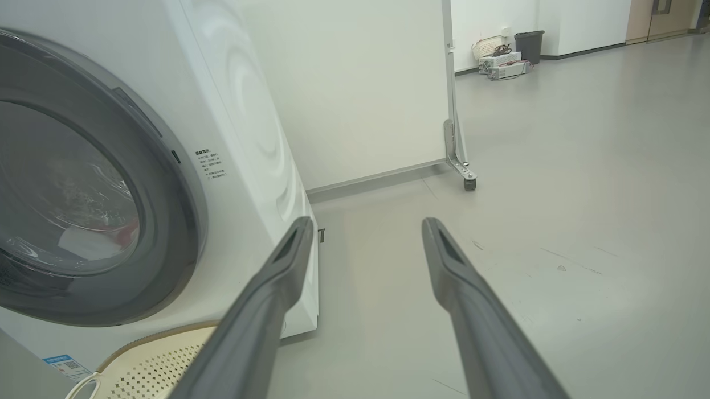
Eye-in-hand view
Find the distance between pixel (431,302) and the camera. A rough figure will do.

60 centimetres

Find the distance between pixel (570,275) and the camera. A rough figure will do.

58 centimetres

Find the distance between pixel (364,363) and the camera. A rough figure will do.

51 centimetres

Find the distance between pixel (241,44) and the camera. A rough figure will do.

59 centimetres

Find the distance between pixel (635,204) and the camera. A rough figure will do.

72 centimetres

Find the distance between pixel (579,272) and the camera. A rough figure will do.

58 centimetres

